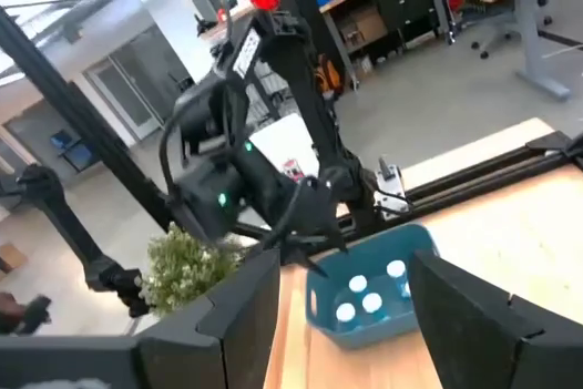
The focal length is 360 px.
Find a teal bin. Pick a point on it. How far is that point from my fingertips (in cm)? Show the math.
Where the fingertips would meet: pixel (343, 262), depth ~ 10.9 cm
Teal bin: pixel (371, 327), depth ~ 48.0 cm
Ahead = object depth - fingertip depth = 48.0 - 10.9 = 37.1 cm
Right of the fingertips ~ 7.4 cm
Down from the fingertips ~ 15.1 cm
Straight-line distance = sqrt(ahead**2 + right**2 + down**2) = sqrt(37.1**2 + 7.4**2 + 15.1**2) = 40.7 cm
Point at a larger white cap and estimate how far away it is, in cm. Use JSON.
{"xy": [397, 266], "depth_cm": 52.1}
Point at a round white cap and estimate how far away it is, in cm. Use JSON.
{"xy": [371, 303], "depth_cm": 49.4}
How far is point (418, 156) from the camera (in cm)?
244.8
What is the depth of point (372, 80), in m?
4.23
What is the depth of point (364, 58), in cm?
426.2
